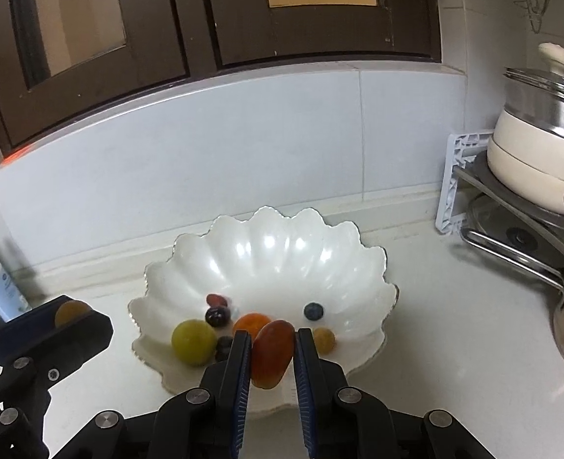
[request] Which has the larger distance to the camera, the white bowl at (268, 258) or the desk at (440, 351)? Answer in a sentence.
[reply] From the camera's viewpoint, the farther of the white bowl at (268, 258) and the desk at (440, 351) is the white bowl.
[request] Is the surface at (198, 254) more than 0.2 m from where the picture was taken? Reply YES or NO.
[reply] YES
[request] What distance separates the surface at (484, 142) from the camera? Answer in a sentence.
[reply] The camera depth at the surface at (484, 142) is 0.356 m.
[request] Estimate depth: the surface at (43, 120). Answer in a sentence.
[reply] The camera is separated from the surface at (43, 120) by 0.352 m.
